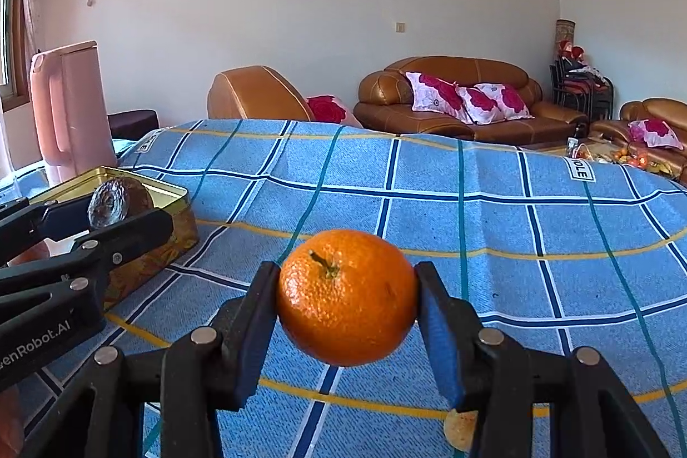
### Suppose someone exchanges the positions of the small orange at x=347, y=289 and the dark brown fruit at x=119, y=198; where would the dark brown fruit at x=119, y=198 sit relative to the small orange at x=347, y=289 in the photo, right or left?
right

### Cutting the photo along a vertical line between the small orange at x=347, y=289 and the dark brown fruit at x=119, y=198, which half, right or left, would the small orange at x=347, y=289 end up in?
right

### Which would a tape measure from the camera show a bigger reading for, the dark brown fruit at x=119, y=198 or the small orange at x=347, y=289?
the dark brown fruit

### Suppose the dark brown fruit at x=119, y=198 and the small orange at x=347, y=289 were shifted, keeping their distances from the camera, so it looked straight through both. Which would be in front, the small orange at x=347, y=289 or the dark brown fruit at x=119, y=198?
the small orange

